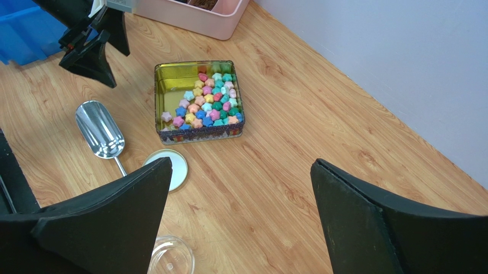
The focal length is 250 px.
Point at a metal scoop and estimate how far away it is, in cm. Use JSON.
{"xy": [100, 131], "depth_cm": 44.3}
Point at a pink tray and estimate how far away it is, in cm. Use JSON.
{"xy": [214, 24], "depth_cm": 60.5}
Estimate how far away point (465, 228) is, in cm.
4.6
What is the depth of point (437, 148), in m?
0.553
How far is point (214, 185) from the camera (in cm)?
46.8
